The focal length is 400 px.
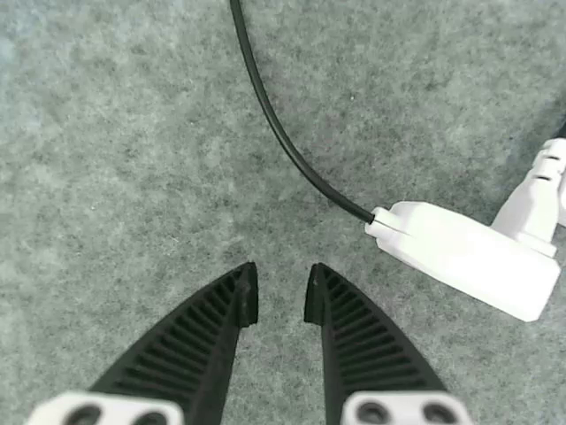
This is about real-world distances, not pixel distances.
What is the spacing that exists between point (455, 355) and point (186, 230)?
112 millimetres

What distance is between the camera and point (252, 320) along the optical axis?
0.396 feet

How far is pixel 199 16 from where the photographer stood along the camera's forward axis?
0.144 meters

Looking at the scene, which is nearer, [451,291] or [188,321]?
[188,321]

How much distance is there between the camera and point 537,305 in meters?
0.121

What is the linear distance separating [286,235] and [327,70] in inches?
2.45

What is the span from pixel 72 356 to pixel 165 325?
2.94 inches

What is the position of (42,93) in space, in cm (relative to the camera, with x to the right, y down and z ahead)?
(-8.9, -4.3, 14.2)

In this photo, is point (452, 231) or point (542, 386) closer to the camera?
point (452, 231)

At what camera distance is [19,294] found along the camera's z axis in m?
0.145

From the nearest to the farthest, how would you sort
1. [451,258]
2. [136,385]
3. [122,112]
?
1. [136,385]
2. [451,258]
3. [122,112]

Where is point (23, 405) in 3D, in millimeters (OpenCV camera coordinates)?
(-99, 71, 147)

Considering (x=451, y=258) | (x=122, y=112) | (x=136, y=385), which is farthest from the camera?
(x=122, y=112)

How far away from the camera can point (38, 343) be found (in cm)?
14.6

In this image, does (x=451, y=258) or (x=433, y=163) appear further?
(x=433, y=163)

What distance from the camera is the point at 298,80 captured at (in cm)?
14.6

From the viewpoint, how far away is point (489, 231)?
12.3 cm

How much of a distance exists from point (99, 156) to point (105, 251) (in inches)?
1.35

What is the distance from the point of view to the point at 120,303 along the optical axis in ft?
0.482

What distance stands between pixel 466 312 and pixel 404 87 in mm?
88

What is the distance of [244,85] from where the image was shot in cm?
14.5

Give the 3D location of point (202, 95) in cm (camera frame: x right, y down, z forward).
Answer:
(-3.2, -4.3, 14.5)

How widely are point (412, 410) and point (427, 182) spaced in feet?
0.309
